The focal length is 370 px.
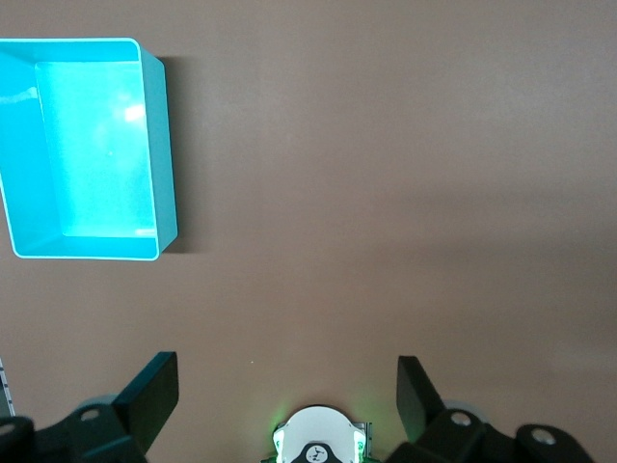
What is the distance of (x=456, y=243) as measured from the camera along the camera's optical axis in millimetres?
662

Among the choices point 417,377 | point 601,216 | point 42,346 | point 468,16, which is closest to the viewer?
point 417,377

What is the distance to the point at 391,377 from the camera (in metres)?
0.731

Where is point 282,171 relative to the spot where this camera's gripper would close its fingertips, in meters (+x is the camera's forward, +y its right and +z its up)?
(0.480, -0.039, 0.173)

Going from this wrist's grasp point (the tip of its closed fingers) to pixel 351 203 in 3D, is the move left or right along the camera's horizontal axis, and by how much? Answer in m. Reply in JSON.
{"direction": "right", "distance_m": 0.080}

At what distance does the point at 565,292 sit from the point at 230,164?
2.114 feet

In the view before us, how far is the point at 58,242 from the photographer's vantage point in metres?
0.652

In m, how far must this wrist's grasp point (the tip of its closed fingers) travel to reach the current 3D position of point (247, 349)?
0.598

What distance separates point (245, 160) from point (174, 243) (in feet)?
0.667

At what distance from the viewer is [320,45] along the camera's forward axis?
1.952 feet

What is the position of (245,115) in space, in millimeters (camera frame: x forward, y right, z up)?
(625, -111, 202)

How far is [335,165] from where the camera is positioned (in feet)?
2.096

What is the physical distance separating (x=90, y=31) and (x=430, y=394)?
736 millimetres

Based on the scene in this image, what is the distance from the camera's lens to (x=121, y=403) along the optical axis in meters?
0.115

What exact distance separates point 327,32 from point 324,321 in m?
0.500

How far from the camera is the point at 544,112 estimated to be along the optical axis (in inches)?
23.79

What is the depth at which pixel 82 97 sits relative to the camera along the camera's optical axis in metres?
0.629

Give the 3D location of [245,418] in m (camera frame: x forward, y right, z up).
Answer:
(0.767, -0.137, -0.377)

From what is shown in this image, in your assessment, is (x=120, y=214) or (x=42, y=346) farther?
(x=42, y=346)

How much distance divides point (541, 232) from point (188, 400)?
750mm

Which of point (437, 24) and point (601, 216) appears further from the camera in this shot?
point (601, 216)

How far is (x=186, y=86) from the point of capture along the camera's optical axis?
2.028 ft

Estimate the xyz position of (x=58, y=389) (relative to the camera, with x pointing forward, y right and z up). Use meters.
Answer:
(0.770, -0.527, -0.319)

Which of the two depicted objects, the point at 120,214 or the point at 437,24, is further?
the point at 120,214

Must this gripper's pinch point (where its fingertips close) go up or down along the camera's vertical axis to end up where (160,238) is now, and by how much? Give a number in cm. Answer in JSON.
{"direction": "up", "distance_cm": 5.7}

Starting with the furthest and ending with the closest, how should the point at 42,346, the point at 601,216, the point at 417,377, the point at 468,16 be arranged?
the point at 42,346
the point at 601,216
the point at 468,16
the point at 417,377

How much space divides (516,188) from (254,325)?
0.532 m
